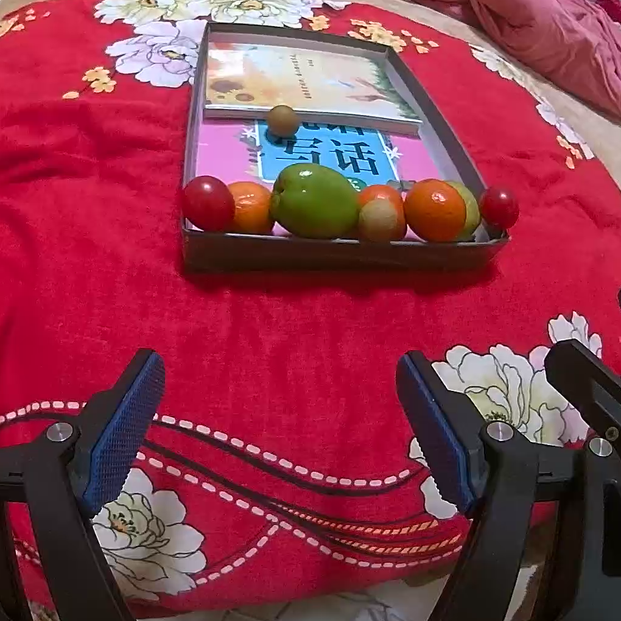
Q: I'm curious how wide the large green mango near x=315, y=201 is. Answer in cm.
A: 4.9 cm.
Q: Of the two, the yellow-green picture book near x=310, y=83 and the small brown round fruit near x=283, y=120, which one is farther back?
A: The yellow-green picture book.
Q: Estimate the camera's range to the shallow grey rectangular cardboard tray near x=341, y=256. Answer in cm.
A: 22.3 cm.
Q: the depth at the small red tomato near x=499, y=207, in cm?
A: 22.6 cm.
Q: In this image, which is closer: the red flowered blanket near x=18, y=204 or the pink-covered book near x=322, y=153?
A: The red flowered blanket.
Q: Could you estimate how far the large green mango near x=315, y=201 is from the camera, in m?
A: 0.193 m.
